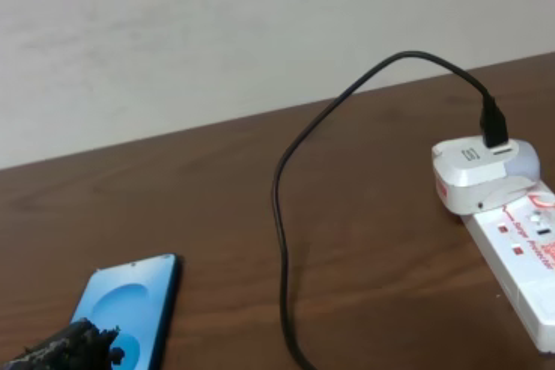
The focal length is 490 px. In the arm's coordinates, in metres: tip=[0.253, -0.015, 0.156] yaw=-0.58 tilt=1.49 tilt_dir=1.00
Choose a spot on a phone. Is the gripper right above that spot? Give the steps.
Phone: pixel (128, 297)
Spot straight below the gripper: below the image
Offset right in the image ≈ -0.172 m
Offset up in the image ≈ 0.196 m
Image right, in the arm's axes = (cos(yaw), sin(yaw)) = (cos(-0.58), sin(-0.58)) = (0.836, -0.548)
Image up, in the arm's axes = (-sin(yaw), cos(yaw)) = (0.548, 0.836)
Move = offset right × image right + offset up × image up = -0.172 × (0.836, -0.548) + 0.196 × (0.548, 0.836) = (-0.036, 0.258) m
Target = tip + move = (0.253, -0.015) + (-0.036, 0.258) = (0.217, 0.243) m
Distance to move = √((-0.036)² + 0.258²) = 0.260 m
Lined up (within 0.02 m)? 0.260 ≥ 0.02, so no
